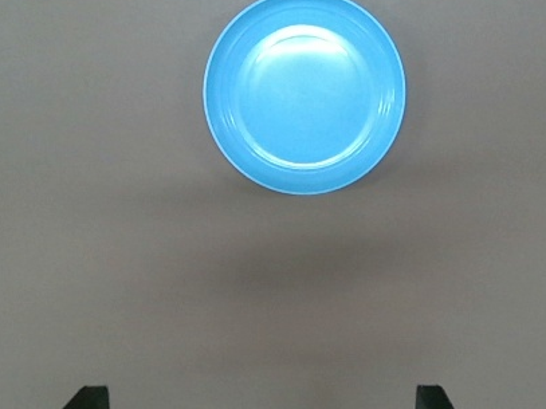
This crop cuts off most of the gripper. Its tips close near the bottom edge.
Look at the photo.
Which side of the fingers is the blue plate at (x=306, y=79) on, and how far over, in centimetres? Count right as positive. +2
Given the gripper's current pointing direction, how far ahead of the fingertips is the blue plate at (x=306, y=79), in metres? 0.37
